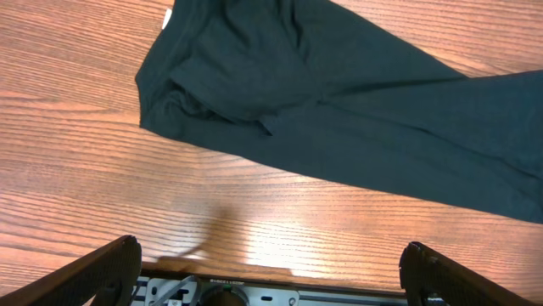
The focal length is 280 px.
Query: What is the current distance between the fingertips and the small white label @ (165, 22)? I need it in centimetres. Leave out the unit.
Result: 34.8
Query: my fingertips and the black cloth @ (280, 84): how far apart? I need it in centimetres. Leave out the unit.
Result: 30.5
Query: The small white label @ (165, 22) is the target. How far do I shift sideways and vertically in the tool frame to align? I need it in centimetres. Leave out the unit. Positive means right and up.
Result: -13.6, 6.8
